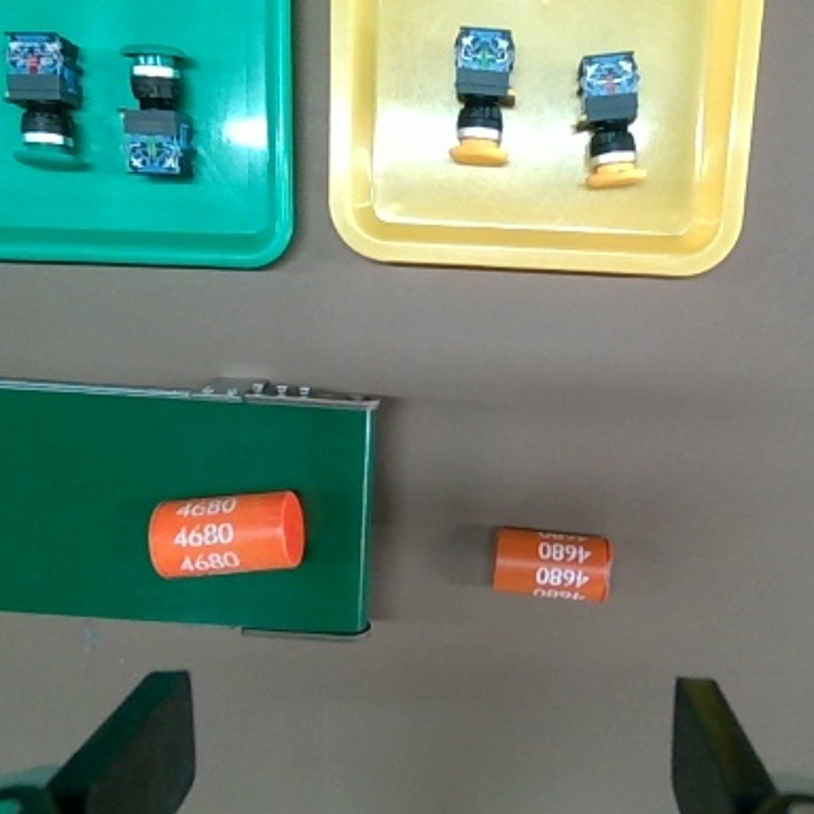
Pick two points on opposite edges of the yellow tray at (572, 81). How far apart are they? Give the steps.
Physical size ≈ 26.7 cm
Edge pixels: (331, 81), (755, 81)
Apparent size = 755 − 331 = 424 px
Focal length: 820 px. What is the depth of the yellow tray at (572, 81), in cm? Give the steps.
Depth = focal length × physical size / apparent size = 820 × 26.7 / 424 = 51.6 cm
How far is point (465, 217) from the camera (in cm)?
55.2
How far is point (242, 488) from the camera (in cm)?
51.8
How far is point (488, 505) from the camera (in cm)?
58.8
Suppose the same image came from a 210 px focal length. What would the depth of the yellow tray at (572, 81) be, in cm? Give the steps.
Depth = focal length × physical size / apparent size = 210 × 26.7 / 424 = 13.2 cm
